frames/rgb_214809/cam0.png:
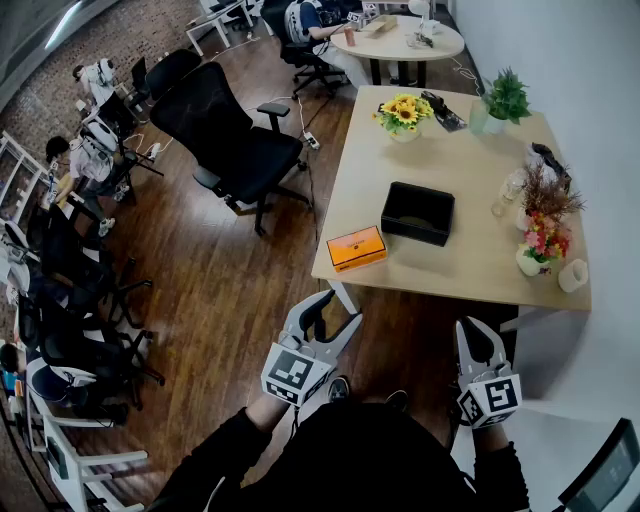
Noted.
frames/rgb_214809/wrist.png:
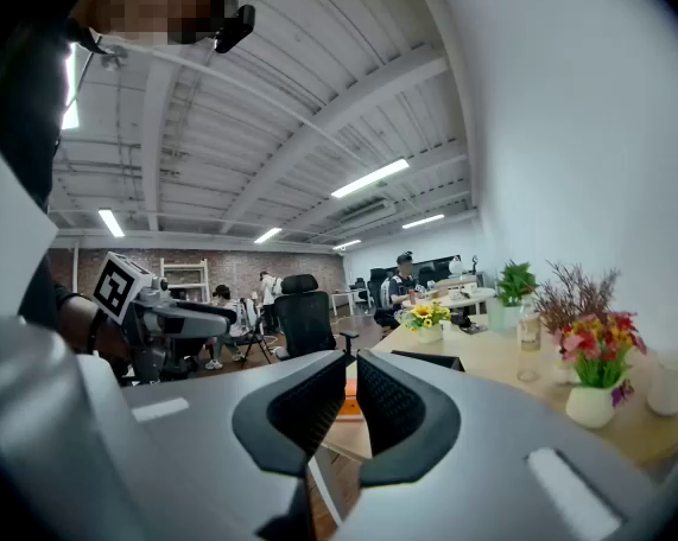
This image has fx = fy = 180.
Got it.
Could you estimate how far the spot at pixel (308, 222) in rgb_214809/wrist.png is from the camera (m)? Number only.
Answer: 4.40
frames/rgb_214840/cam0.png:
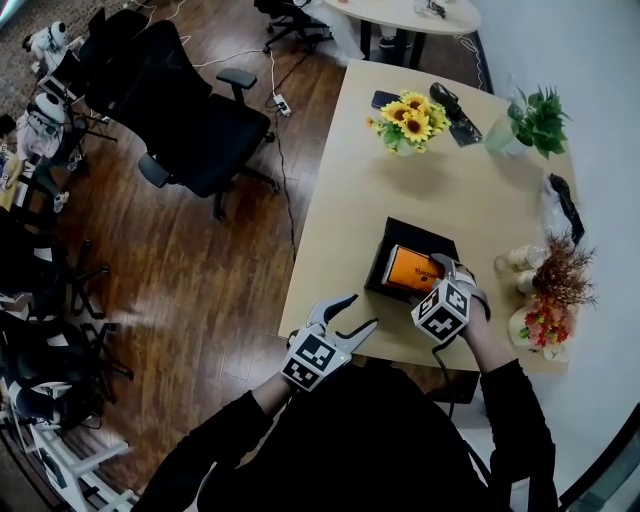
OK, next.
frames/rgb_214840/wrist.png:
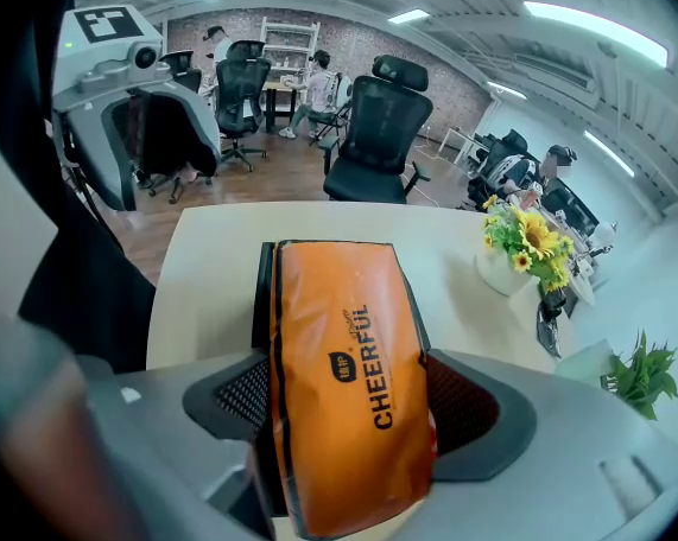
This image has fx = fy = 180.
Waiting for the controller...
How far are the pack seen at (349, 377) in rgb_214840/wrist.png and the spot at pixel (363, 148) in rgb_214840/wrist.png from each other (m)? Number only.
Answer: 1.35
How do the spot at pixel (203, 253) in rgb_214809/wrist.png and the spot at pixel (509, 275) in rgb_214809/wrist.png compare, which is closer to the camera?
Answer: spot at pixel (509, 275) in rgb_214809/wrist.png
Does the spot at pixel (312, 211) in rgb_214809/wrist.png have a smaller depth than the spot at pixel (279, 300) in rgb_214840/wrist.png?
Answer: No
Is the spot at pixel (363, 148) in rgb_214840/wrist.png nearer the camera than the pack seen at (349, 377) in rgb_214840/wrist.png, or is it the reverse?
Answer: pack seen at (349, 377) in rgb_214840/wrist.png
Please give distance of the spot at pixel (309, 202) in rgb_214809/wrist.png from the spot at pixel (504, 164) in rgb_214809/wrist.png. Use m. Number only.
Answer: 3.68
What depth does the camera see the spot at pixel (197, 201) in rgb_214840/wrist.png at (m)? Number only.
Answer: 1.35
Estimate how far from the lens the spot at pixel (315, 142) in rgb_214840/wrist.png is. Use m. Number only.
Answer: 2.30
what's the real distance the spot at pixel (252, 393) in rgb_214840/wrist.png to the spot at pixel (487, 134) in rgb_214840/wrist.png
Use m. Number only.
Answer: 6.90
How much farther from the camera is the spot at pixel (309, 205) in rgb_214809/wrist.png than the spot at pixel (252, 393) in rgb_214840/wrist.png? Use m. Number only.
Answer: 4.06
